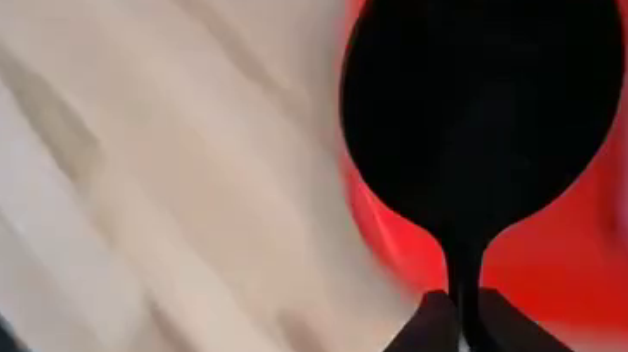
If you measured from the camera, would the spot at (x=113, y=204) or the spot at (x=520, y=204) be closer?
a: the spot at (x=113, y=204) b: the spot at (x=520, y=204)
=> b: the spot at (x=520, y=204)
Quick one: the spot at (x=94, y=75) or the spot at (x=273, y=133), which is farther out from the camera?
a: the spot at (x=94, y=75) b: the spot at (x=273, y=133)
=> a: the spot at (x=94, y=75)
Report the depth value at the spot at (x=397, y=232).
a: 218 mm b: 101 mm c: 472 mm d: 1021 mm
=> a: 218 mm
Measure the straight-line distance from the spot at (x=94, y=75) to the spot at (x=520, y=204).
a: 264 mm b: 136 mm
=> a: 264 mm
distance from the spot at (x=113, y=204) to the spot at (x=397, y=232)?
a: 80 mm b: 163 mm c: 333 mm d: 678 mm
=> b: 163 mm
